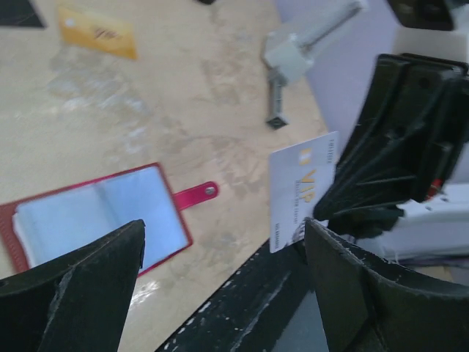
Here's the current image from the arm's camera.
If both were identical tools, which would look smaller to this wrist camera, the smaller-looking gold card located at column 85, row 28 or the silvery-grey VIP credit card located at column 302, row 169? The smaller-looking gold card
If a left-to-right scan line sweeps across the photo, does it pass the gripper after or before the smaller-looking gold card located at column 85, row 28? After
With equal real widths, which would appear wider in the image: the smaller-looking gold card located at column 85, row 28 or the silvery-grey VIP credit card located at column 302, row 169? The silvery-grey VIP credit card
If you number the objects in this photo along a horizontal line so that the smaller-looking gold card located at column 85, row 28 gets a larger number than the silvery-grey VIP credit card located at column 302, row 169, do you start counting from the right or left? Right
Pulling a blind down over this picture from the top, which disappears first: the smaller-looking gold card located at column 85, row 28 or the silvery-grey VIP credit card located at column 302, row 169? The smaller-looking gold card
